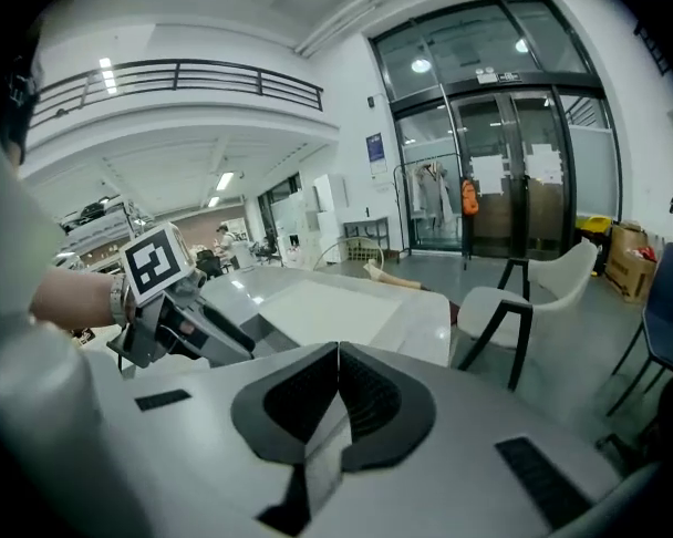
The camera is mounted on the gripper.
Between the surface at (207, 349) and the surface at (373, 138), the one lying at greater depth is the surface at (373, 138).
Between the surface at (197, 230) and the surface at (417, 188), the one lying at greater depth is the surface at (197, 230).
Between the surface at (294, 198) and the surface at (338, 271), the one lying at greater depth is the surface at (294, 198).
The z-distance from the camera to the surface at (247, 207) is 508 cm.
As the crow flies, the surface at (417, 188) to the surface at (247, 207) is 525 cm.
